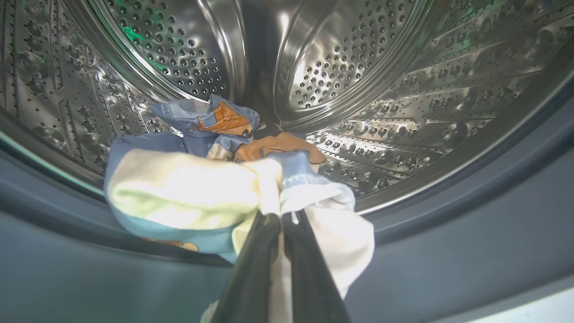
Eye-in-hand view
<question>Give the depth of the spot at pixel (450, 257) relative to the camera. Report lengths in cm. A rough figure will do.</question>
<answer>12</answer>
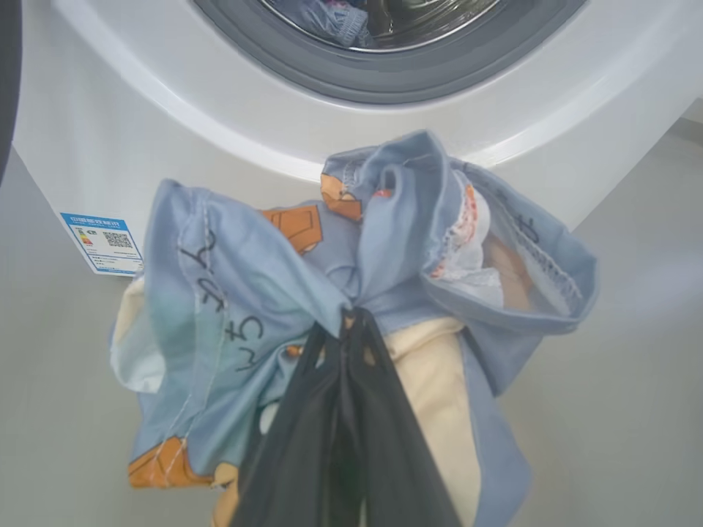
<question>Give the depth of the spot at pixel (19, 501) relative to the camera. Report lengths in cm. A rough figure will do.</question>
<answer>34</answer>
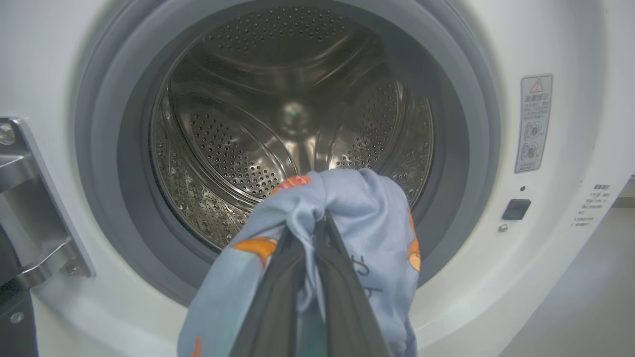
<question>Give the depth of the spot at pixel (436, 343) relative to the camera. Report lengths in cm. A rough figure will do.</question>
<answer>28</answer>
